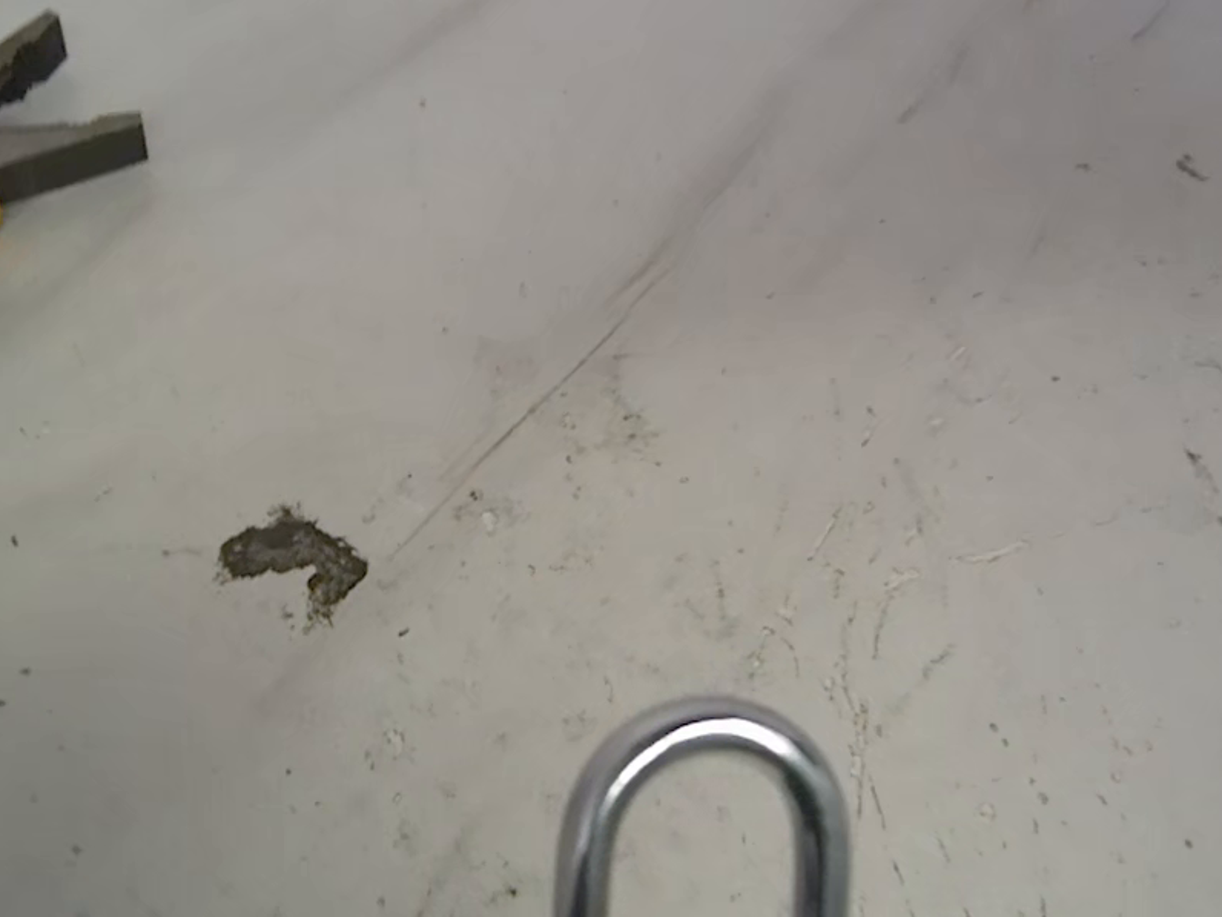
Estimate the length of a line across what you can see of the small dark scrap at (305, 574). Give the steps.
Actual size: about 2.7 cm
Endpoints: (240, 531), (343, 599)
Size in the image = sqrt((343 - 240)^2 + (599 - 531)^2) = 123 px
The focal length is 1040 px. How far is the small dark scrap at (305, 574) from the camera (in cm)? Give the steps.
Depth = focal length * actual size / size in the image = 1040 * 2.7 / 123 = 22.8 cm
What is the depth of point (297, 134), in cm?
27.9
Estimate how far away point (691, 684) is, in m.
0.230
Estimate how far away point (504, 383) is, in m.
0.256
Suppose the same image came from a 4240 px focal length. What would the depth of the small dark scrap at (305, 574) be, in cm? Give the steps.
Depth = focal length * actual size / size in the image = 4240 * 2.7 / 123 = 93.1 cm
